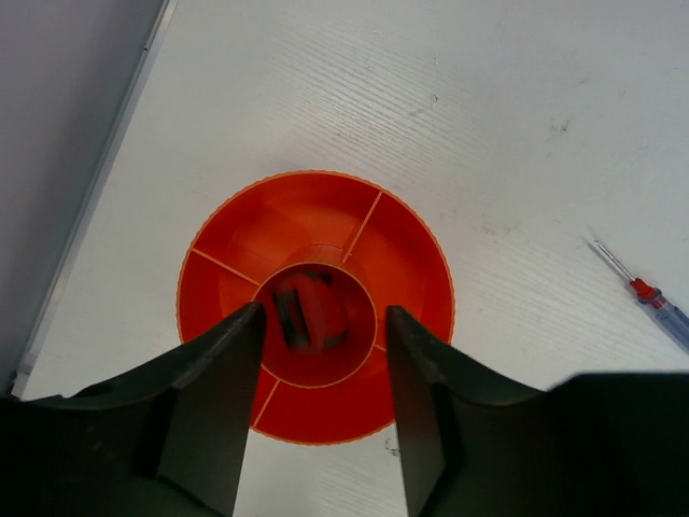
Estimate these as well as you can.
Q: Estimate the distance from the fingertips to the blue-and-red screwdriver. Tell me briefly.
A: The fingertips are 12 inches from the blue-and-red screwdriver.
